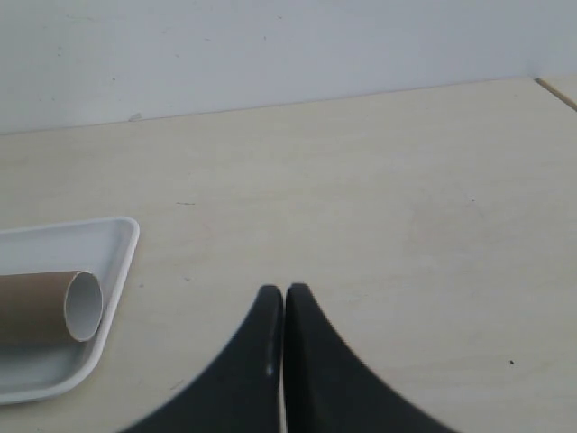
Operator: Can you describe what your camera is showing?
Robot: A pale wooden-looking tabletop with a brown cylinder in a whitish tray at the left, a plain light wall behind, and dark gripper fingers at the bottom.
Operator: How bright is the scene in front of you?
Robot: Fairly bright and evenly lit
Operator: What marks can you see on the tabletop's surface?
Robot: The tabletop has a few small dark specks and marks scattered on it.
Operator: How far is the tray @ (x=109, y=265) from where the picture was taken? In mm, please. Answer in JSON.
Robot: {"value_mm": 406}
